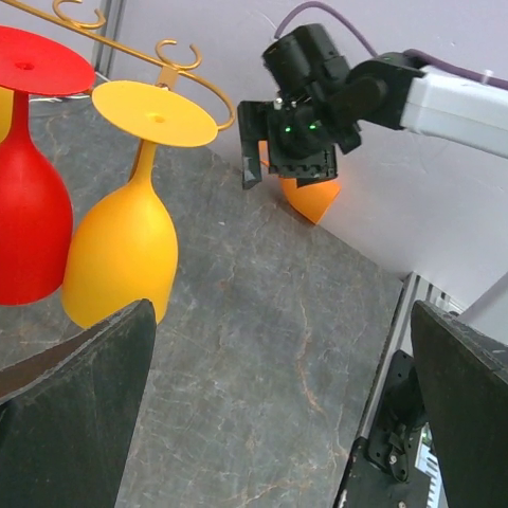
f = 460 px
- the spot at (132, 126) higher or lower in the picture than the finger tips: higher
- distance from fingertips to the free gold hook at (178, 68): 26.6 centimeters
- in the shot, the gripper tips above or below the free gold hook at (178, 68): below
